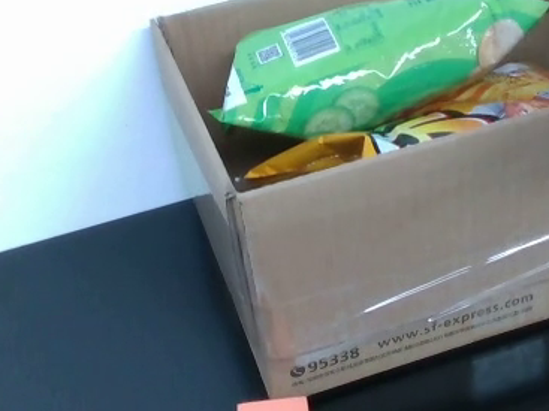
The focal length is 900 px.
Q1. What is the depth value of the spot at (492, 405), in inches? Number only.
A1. 19.9

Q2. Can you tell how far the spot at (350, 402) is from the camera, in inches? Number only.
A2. 20.4

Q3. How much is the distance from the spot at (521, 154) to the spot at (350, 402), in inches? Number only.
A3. 6.8

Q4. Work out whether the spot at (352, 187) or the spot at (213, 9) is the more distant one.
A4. spot at (213, 9)

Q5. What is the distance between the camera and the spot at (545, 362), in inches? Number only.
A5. 20.6

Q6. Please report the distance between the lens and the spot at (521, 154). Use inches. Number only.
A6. 17.9

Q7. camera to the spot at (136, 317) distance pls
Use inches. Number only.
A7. 23.4

